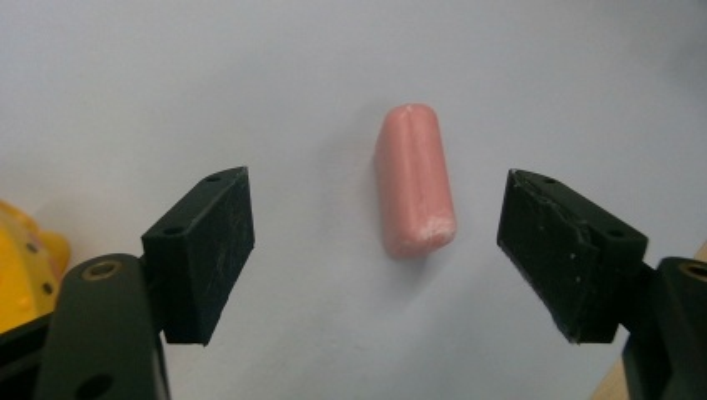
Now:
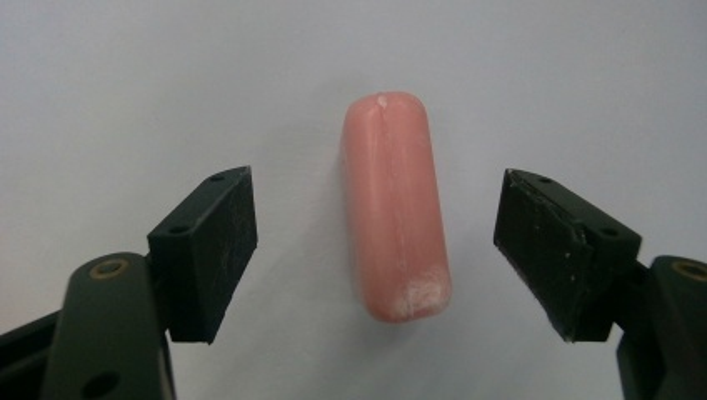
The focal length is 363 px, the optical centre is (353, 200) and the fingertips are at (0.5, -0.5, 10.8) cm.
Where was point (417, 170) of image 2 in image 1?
[432, 169]
